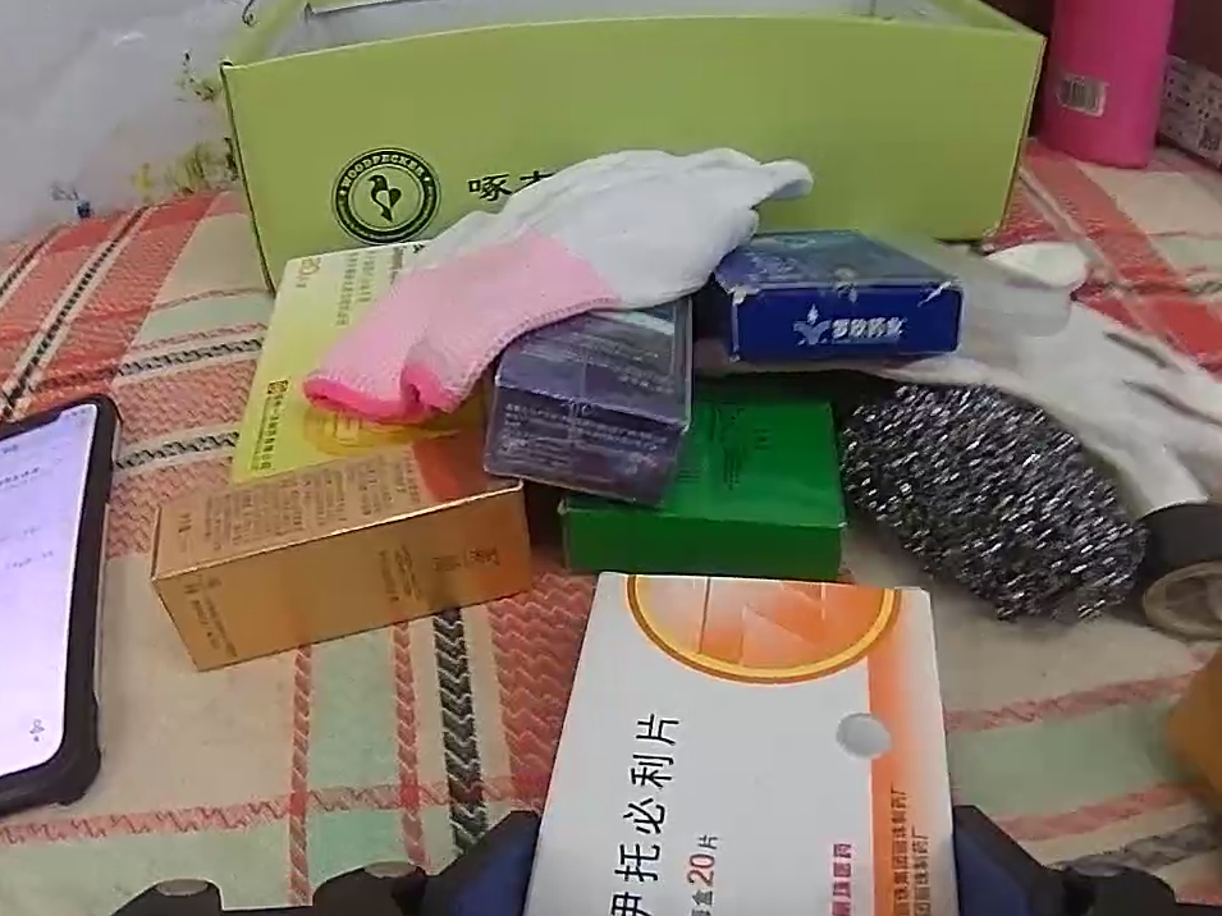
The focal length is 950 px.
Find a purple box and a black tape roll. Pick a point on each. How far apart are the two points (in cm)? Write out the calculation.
Purple box: at (591, 408), depth ~ 18.1 cm
Black tape roll: at (1218, 575), depth ~ 20.8 cm
Offset across the image ~ 14.7 cm
Depth offset = 20.8 - 18.1 = 2.7 cm
Total distance = sqrt(offset across the image**2 + depth offset**2) = sqrt(14.7**2 + 2.7**2) = 14.9 cm
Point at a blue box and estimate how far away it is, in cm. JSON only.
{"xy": [834, 293], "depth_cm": 21.2}
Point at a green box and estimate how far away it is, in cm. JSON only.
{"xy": [706, 498], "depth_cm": 20.7}
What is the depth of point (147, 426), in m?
0.244
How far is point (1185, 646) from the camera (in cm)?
21.9
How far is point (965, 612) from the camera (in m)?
0.219
